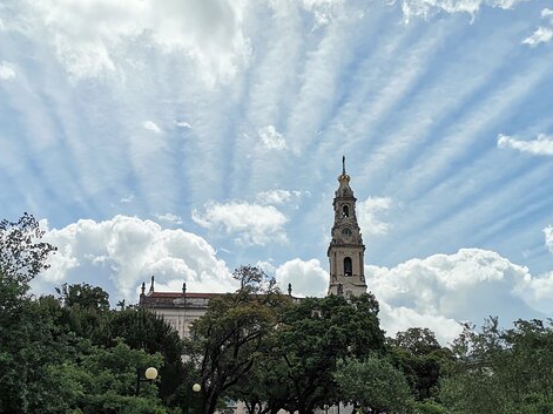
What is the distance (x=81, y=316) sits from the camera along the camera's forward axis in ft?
117

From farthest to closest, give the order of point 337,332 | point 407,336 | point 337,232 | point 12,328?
1. point 337,232
2. point 407,336
3. point 337,332
4. point 12,328

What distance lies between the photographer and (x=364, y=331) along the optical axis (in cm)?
3752

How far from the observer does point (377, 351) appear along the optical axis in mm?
38026

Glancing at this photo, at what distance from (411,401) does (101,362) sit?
14.6 meters

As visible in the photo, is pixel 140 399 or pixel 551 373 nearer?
pixel 551 373

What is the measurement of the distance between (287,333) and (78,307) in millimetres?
14608

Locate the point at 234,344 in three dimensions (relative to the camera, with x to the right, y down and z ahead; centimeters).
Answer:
(-296, 964, 3922)

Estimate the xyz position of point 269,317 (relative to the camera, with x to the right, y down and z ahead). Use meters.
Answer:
(-0.47, 7.36, 37.33)

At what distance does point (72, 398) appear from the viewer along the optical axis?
15445 millimetres

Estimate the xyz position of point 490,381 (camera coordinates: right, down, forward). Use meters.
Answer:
(5.64, 4.63, 14.90)

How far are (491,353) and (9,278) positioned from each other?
12673 mm

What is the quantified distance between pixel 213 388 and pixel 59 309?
43.5ft

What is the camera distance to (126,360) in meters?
22.5

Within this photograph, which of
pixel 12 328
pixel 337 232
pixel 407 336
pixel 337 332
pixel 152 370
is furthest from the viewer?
pixel 337 232

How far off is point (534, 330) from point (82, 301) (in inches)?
2123

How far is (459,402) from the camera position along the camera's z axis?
16.1m

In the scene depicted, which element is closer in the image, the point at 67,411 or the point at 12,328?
the point at 12,328

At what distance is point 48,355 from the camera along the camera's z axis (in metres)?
13.7

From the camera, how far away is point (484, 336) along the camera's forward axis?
15577mm

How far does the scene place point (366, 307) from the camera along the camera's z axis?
4047 cm

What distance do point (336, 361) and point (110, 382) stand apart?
17987mm

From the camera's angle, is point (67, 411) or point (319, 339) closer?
point (67, 411)
